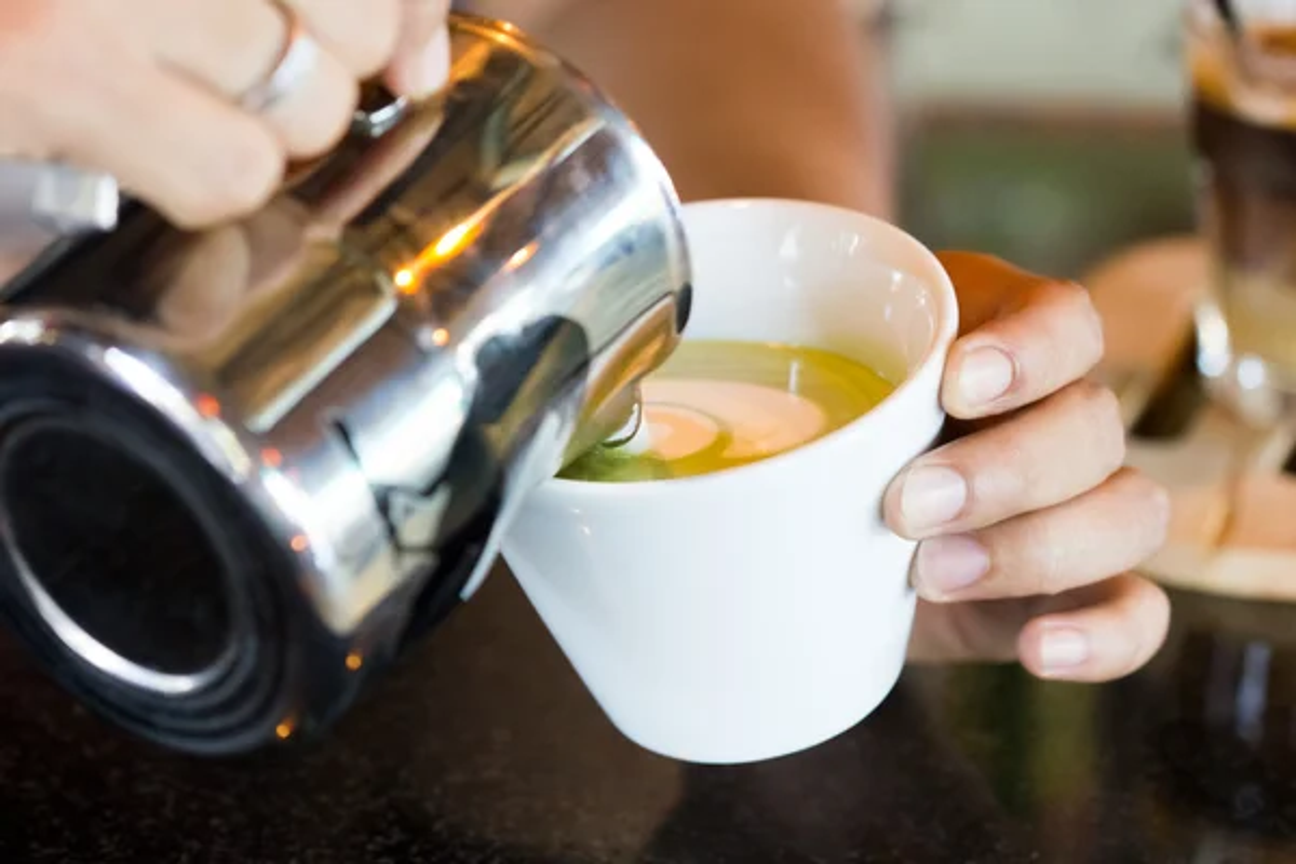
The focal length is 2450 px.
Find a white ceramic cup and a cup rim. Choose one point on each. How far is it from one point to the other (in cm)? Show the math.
White ceramic cup: at (767, 534), depth ≈ 41.2 cm
Cup rim: at (869, 417), depth ≈ 41.3 cm
Gap in the image plane ≈ 2.6 cm
Depth gap = 41.3 - 41.2 = 0.1 cm
Straight-line distance = √(gap in the image plane² + depth gap²) = √(2.6² + 0.1²) = 2.6 cm
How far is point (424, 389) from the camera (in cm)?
37.4
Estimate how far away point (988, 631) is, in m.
0.534
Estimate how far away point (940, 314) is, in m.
0.442
